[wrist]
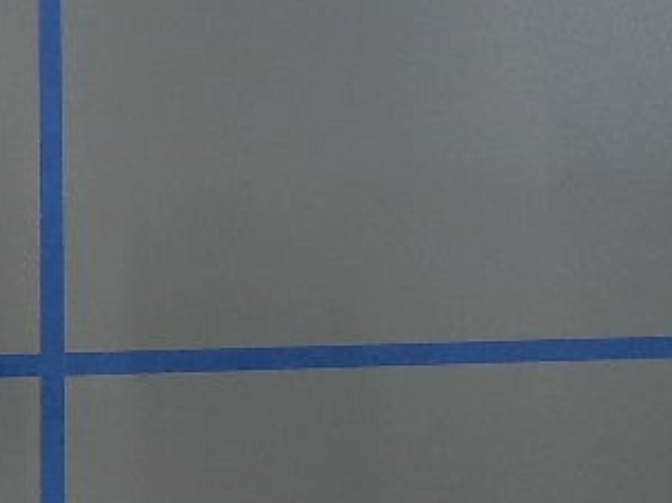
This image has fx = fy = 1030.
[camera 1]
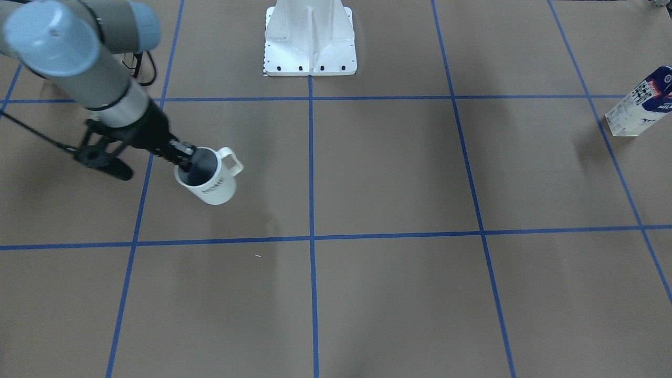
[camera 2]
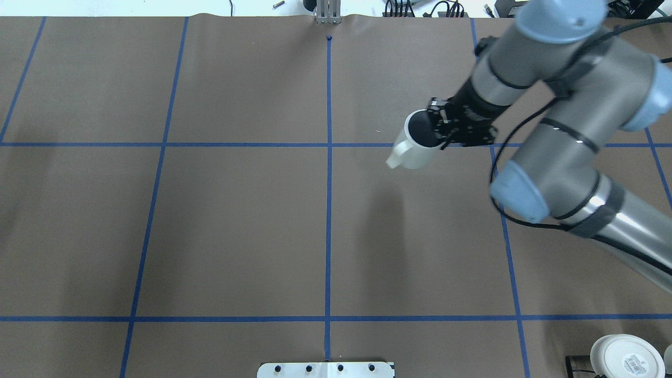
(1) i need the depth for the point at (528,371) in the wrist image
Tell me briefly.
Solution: Its depth is about 46.0cm.
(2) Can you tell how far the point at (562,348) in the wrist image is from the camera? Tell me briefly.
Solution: Roughly 46.5cm from the viewpoint.
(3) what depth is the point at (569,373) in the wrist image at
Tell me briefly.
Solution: Depth: 46.3cm.
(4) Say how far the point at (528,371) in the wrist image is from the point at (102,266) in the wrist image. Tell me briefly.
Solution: I get 19.1cm.
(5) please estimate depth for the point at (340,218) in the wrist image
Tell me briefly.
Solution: Depth: 46.3cm.
